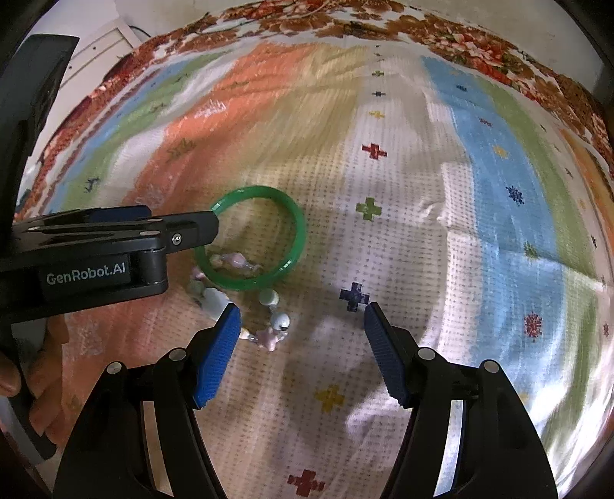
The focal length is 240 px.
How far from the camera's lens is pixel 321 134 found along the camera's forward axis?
0.185 m

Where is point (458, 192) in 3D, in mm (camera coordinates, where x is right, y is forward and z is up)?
(114, 146, 45)

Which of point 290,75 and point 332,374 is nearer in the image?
point 332,374

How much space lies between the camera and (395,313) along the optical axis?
120 mm

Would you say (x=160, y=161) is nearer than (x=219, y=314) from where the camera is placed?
No

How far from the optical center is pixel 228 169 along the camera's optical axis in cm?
17.9

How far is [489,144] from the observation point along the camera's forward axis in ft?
0.570

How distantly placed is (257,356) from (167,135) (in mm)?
257

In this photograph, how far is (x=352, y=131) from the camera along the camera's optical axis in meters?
0.183

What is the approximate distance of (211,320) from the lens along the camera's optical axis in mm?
129

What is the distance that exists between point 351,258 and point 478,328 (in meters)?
0.093

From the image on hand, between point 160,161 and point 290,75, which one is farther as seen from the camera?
point 290,75

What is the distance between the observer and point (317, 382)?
4.34 inches

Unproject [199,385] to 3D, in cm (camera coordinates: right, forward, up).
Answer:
(-3.5, 6.3, -4.4)

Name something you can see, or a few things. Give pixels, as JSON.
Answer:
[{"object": "bangle", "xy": [300, 230]}, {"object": "bead bracelet", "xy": [268, 338]}]

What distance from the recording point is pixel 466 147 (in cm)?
16.7

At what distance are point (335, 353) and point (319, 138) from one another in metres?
0.163

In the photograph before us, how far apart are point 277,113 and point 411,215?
0.552ft
